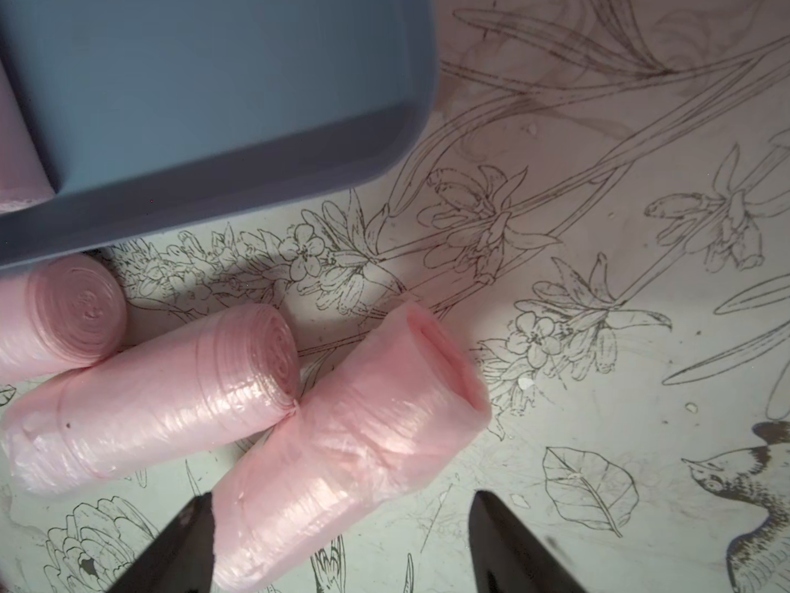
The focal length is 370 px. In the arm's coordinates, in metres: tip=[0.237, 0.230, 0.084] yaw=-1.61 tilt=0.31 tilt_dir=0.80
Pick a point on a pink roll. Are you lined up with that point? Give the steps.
Pink roll: pixel (385, 420)
Where the gripper would land: (366, 448)
Error right in the image ≈ 0.006 m
Error up in the image ≈ 0.009 m
Image right, in the arm's axes = (cos(yaw), sin(yaw)) = (cos(-1.61), sin(-1.61)) = (-0.039, -0.999)
Image up, in the arm's axes = (-sin(yaw), cos(yaw)) = (0.999, -0.039)
Move = error right × image right + error up × image up = 0.006 × (-0.039, -0.999) + 0.009 × (0.999, -0.039) = (0.009, -0.006) m
Goal = tip + move = (0.237, 0.230) + (0.009, -0.006) = (0.246, 0.224) m
Distance to move = √(0.009² + (-0.006)²) = 0.011 m
Lined up (within 0.02 m)? 0.011 < 0.02, so yes
